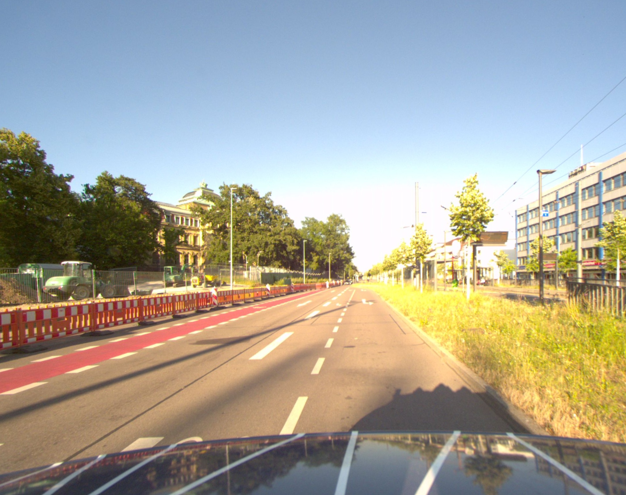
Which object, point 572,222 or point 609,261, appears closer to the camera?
point 609,261

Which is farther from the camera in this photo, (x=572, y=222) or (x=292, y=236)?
(x=292, y=236)

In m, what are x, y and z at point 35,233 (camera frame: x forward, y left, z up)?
(39.75, 30.98, 1.21)

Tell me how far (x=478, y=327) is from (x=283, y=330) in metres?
6.21

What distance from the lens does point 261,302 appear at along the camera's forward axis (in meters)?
24.2

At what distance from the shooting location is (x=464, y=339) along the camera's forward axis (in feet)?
20.4

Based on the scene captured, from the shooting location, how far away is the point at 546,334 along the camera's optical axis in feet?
17.5

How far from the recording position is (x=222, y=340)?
29.8 feet

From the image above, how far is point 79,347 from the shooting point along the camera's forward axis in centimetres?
947

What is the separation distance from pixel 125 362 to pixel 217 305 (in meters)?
11.3

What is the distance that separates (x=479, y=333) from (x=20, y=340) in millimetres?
11870

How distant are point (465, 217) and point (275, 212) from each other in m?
67.5

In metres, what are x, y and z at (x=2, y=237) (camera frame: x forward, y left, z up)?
(39.04, 33.64, 0.74)

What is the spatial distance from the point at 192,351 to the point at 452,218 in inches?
417

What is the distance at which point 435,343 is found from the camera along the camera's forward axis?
6.41 metres

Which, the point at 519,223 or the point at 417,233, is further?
the point at 519,223

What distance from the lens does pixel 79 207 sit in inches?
1694

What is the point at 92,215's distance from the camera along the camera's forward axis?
43.3 m

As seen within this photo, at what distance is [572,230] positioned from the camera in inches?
1880

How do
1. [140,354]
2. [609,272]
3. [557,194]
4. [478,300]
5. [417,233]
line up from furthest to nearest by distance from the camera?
[557,194], [609,272], [417,233], [478,300], [140,354]

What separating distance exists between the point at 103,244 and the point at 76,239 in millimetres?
2475

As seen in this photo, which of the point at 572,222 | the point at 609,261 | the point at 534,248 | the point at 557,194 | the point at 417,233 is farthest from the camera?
the point at 557,194

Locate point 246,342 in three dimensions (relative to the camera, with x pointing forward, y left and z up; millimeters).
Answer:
(8556, 1787, -2681)
